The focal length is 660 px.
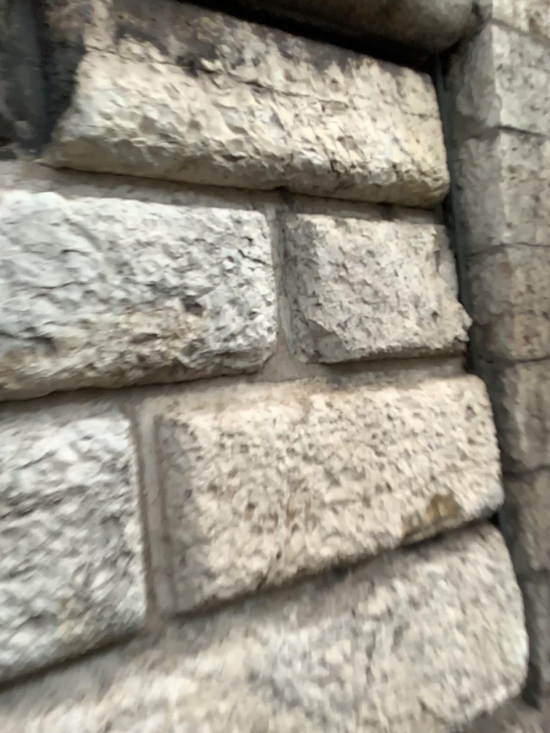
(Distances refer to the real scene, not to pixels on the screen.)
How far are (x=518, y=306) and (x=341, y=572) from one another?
0.85 m

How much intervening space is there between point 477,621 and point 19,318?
4.24 ft

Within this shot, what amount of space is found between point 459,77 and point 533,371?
0.85m

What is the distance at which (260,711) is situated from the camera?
1254 millimetres

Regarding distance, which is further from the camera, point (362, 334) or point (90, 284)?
point (362, 334)

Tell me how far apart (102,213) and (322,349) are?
59 cm

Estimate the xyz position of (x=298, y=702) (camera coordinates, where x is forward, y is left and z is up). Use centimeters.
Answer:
(131, -5, -67)

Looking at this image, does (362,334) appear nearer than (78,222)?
No

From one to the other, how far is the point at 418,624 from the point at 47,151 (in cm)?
129

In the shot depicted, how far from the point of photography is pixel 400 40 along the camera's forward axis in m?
1.78

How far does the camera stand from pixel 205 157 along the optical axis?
4.44 ft

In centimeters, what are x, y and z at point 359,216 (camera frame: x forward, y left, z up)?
(169, -22, 39)

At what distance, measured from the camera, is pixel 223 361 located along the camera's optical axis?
1351mm

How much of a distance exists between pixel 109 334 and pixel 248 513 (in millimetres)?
443

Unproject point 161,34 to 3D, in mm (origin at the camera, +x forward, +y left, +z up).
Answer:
(1298, 226, 664)

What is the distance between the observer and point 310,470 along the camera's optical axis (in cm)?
137

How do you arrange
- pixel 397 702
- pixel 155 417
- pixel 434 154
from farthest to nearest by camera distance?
pixel 434 154
pixel 397 702
pixel 155 417

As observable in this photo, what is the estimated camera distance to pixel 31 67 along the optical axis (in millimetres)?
1221

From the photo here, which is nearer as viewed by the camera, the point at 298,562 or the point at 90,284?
the point at 90,284

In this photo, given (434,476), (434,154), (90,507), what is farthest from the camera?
(434,154)

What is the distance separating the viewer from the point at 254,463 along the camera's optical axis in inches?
51.1

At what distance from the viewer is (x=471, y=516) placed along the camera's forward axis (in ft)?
5.60

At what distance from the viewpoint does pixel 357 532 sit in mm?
1420
